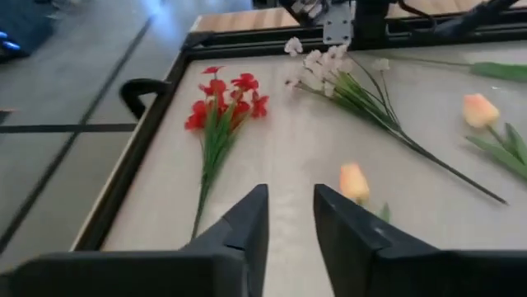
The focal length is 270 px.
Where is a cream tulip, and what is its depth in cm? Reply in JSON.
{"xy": [480, 111], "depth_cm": 35.4}
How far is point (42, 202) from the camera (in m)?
1.454
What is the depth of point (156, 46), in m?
2.217
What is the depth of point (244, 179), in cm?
37.1
